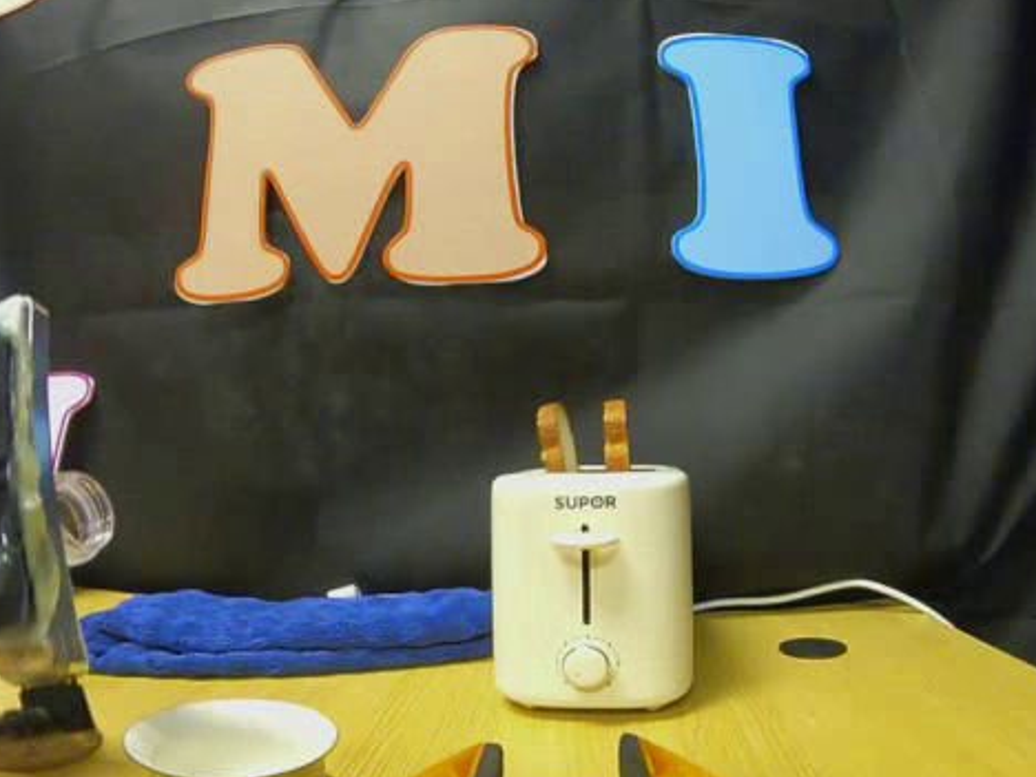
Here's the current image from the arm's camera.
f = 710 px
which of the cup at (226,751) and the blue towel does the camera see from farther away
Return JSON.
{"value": "blue towel"}
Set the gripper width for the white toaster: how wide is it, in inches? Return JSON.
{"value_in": 4.9}
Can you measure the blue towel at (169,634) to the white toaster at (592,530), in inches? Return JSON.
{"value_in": 13.6}
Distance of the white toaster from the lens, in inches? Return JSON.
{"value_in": 16.5}
